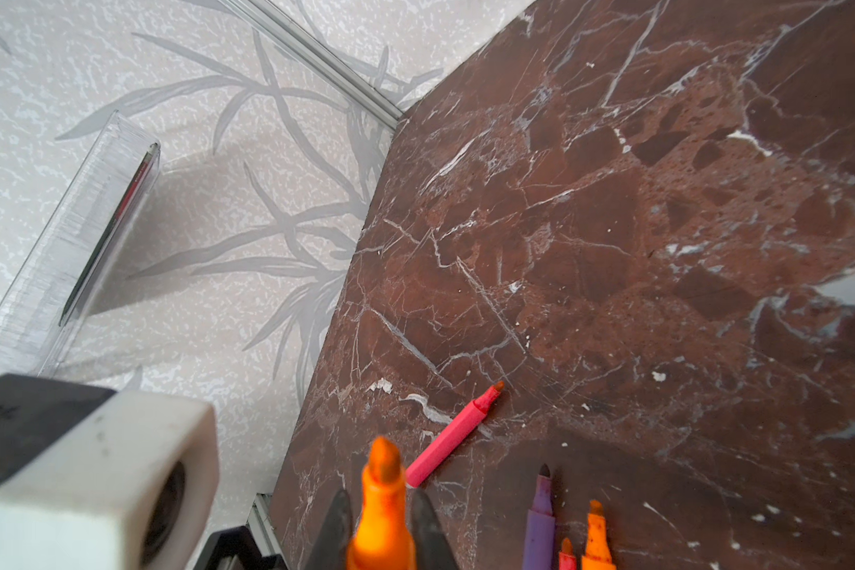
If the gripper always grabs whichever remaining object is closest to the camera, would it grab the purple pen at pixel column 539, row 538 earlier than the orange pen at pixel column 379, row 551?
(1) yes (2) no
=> 2
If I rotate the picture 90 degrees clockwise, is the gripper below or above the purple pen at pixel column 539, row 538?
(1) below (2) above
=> 2
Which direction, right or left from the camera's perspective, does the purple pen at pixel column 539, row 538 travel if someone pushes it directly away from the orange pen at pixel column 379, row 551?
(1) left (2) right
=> 2
